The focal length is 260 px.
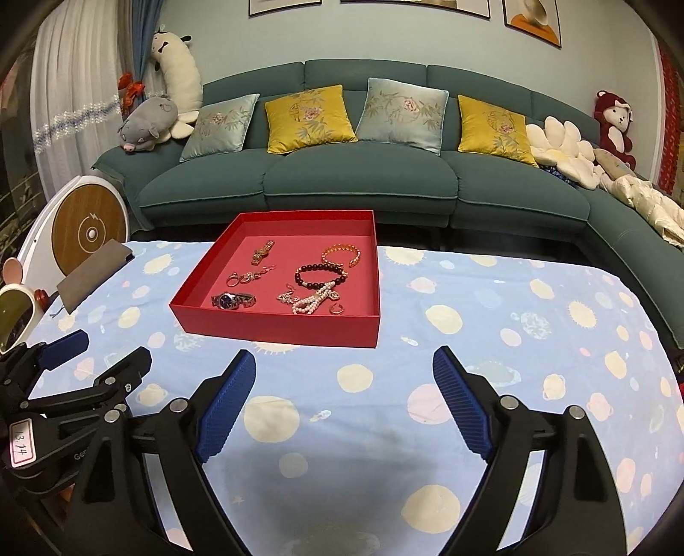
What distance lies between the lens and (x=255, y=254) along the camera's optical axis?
39.2 cm

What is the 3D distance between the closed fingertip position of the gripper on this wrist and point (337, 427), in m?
0.117

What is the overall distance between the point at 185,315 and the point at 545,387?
0.410 metres

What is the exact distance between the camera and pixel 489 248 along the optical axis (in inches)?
41.60

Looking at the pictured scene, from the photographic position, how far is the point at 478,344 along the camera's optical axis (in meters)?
0.260

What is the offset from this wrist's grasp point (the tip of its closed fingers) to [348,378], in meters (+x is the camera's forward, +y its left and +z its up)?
(0.111, -0.005, -0.060)

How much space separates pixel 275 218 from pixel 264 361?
0.262 metres

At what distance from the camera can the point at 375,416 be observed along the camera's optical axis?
8.18 inches

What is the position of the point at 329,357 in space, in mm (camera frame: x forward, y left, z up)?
(260, 12, -82)

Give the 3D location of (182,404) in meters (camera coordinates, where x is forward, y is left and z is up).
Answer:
(0.065, 0.050, -0.040)

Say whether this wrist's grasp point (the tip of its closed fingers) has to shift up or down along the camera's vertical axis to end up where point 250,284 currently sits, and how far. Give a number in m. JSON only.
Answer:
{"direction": "up", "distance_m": 0.027}

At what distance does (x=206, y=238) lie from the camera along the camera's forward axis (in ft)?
4.057

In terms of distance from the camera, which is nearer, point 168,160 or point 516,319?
point 516,319

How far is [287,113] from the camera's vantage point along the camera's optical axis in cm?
106.5

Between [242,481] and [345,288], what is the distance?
10.02 inches

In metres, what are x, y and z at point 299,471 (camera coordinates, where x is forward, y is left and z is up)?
(0.168, 0.035, -0.156)

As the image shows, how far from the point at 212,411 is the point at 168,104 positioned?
1.621 meters

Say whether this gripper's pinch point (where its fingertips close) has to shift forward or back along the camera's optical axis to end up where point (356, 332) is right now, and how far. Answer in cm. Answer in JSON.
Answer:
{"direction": "forward", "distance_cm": 12.3}

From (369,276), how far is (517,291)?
22.4 cm

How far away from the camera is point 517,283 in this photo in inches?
13.28

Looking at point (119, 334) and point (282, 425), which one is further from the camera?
point (119, 334)

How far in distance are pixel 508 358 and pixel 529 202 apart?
813 mm

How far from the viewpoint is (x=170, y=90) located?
3.754 feet

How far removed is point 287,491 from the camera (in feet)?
0.503

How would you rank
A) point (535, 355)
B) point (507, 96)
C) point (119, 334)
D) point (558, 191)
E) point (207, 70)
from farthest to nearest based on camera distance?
1. point (207, 70)
2. point (507, 96)
3. point (558, 191)
4. point (119, 334)
5. point (535, 355)

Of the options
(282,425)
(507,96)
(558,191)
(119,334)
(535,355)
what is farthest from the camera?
(507,96)

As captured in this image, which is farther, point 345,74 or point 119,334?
point 345,74
